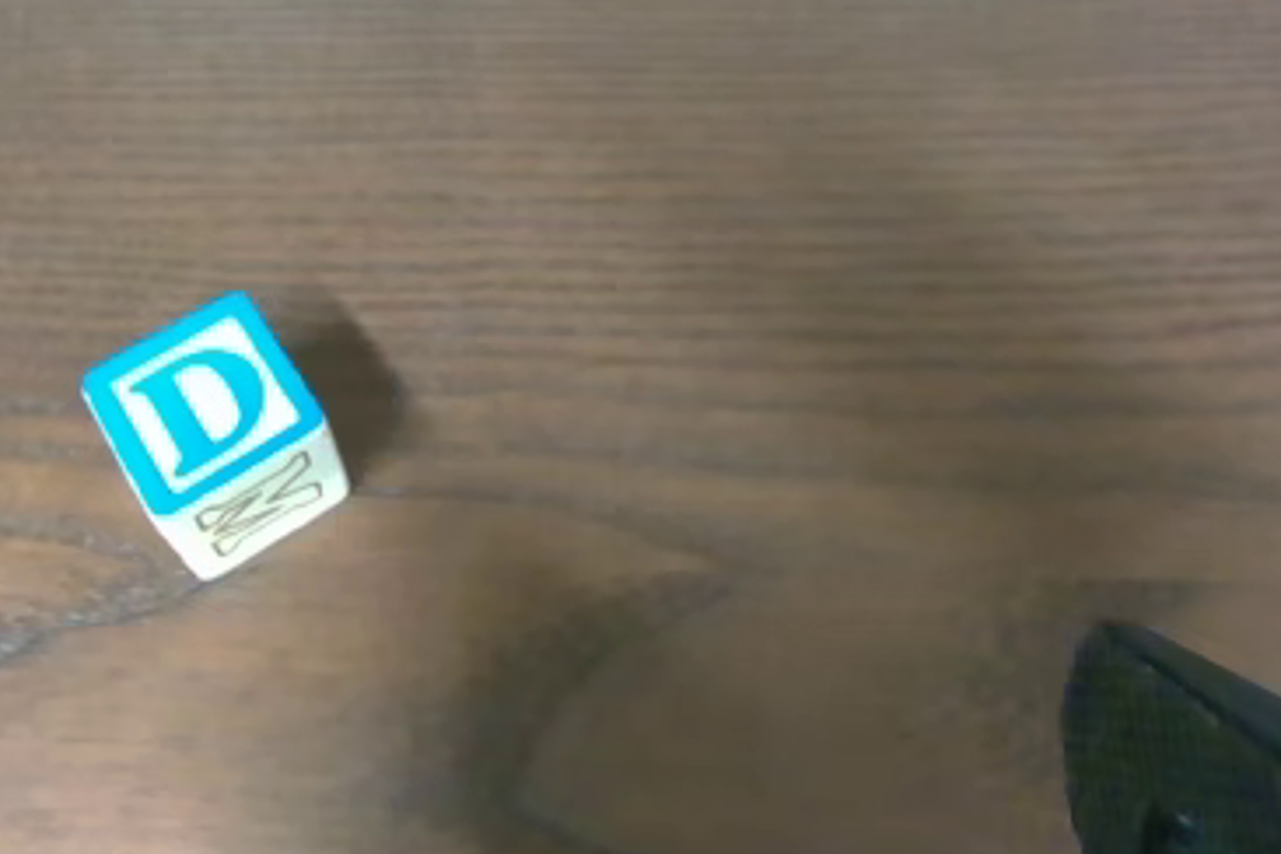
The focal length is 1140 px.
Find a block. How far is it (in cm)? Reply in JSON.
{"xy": [204, 407], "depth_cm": 17.7}
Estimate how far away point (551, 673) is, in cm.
18.5
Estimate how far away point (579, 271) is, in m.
0.223
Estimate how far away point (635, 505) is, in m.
0.199
